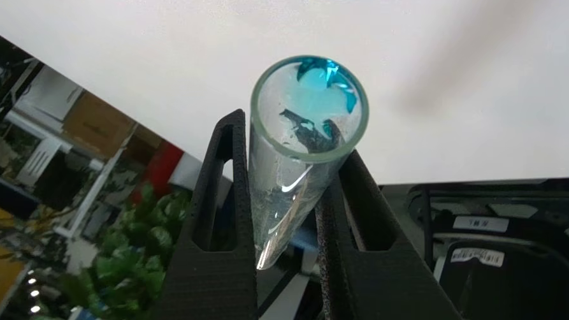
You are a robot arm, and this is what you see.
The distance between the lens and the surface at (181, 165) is 8ft.
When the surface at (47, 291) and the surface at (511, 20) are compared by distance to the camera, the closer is the surface at (511, 20).
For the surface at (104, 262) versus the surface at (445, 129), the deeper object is the surface at (104, 262).
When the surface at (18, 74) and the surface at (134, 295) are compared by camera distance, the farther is the surface at (134, 295).
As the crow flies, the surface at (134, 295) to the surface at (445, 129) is 7ft.
